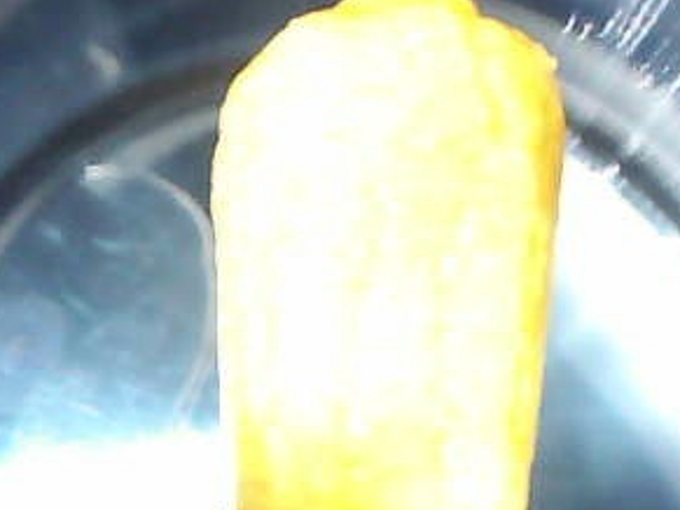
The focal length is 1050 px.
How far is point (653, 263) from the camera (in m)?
0.184
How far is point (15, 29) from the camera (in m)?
0.149
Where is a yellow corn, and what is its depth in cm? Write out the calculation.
Pixel: (389, 377)
Edges: (230, 437), (536, 437)
Size in pixels = 536 - 230 = 306 px
True size ≈ 3.0 cm
Distance = focal length * true size / size in pixels = 1050 * 3.0 / 306 = 10.3 cm
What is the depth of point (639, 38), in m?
0.161
